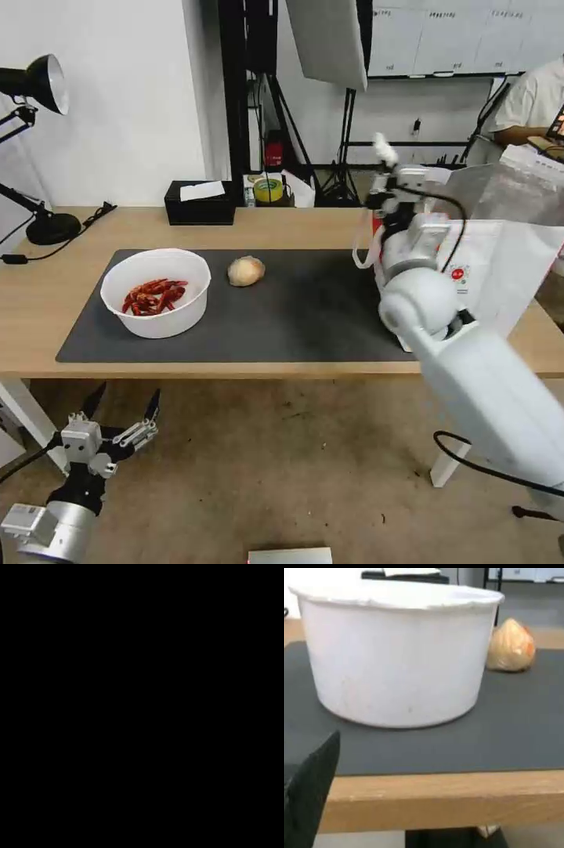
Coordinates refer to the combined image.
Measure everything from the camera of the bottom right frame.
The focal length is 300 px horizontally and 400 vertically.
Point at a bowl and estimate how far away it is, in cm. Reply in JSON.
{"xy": [397, 649], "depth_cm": 25.7}
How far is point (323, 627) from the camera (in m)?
0.262
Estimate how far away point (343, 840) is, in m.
1.034
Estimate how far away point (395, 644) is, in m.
0.254
